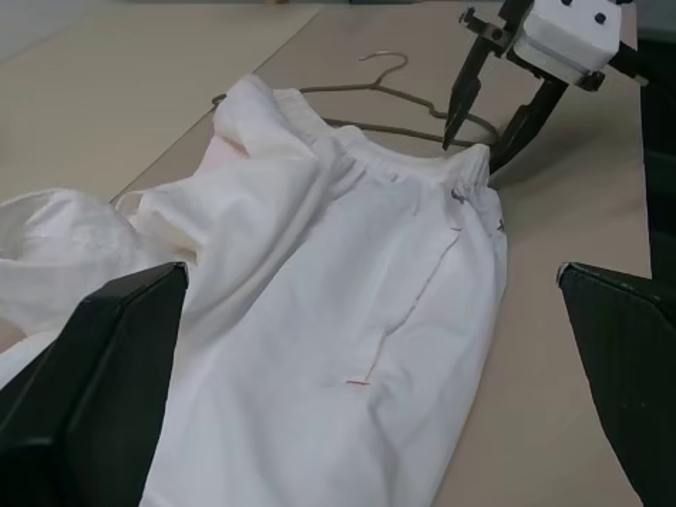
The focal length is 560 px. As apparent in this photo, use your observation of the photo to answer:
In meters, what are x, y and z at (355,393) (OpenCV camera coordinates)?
(0.008, 0.067, 0.269)

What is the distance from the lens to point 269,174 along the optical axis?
386 mm

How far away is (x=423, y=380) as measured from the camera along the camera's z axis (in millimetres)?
270

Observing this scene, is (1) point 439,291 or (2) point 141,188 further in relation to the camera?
(2) point 141,188

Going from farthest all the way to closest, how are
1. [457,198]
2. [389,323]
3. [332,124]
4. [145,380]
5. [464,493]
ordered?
[332,124] > [457,198] > [389,323] > [464,493] > [145,380]

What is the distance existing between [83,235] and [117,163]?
210 millimetres

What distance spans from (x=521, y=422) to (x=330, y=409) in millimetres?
86

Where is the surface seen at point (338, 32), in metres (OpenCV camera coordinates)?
(-0.001, -0.274, 0.690)

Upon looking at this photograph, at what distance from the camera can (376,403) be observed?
264 mm

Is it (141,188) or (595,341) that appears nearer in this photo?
(595,341)

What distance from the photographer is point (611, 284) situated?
0.294 feet

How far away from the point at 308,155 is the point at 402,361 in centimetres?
18.2

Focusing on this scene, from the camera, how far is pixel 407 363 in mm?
279

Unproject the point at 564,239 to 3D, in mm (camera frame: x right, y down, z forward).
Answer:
(138, -8, 347)

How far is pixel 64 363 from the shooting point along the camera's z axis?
6.5 cm

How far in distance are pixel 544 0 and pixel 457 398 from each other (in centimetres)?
19.9

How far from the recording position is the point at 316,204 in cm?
37.9

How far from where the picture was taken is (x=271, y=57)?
648 millimetres

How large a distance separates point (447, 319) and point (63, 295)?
0.677 feet

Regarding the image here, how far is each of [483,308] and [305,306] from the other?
96 millimetres

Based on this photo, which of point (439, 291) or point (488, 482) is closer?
point (488, 482)

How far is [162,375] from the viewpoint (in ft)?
0.287

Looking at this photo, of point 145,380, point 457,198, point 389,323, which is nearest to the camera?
point 145,380
